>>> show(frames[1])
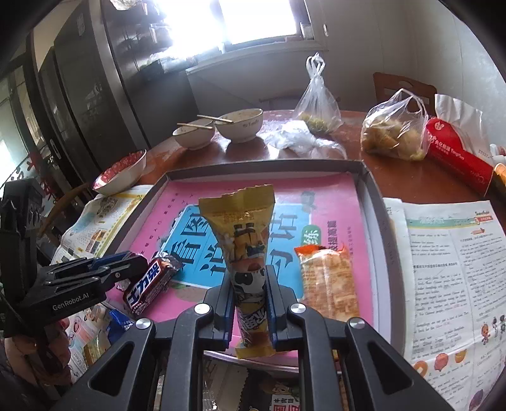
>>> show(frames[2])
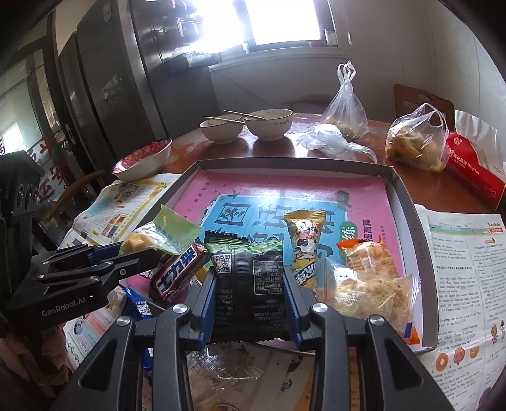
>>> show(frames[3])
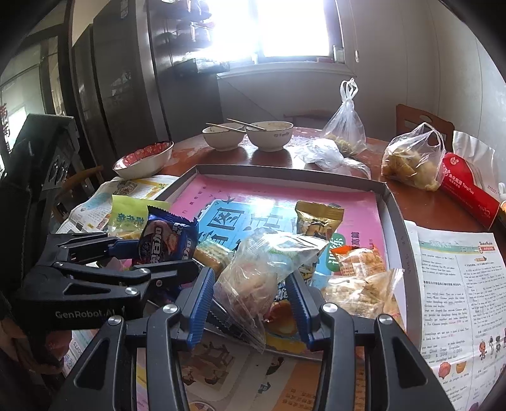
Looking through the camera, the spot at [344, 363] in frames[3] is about 5 centimetres away.
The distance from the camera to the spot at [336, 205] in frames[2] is 21 centimetres.
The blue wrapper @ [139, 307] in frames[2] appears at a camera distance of 11 centimetres.
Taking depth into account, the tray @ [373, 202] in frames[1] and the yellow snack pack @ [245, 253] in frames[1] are 17 centimetres apart.
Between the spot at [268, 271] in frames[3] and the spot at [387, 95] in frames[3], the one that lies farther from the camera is the spot at [387, 95] in frames[3].
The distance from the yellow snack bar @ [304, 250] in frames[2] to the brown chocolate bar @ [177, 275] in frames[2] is 11 centimetres.
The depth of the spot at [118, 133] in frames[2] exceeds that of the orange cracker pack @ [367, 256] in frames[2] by 70 centimetres.
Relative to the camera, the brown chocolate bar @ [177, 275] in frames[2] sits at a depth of 17 centimetres.
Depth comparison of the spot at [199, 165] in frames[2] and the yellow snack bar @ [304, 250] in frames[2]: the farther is the spot at [199, 165] in frames[2].
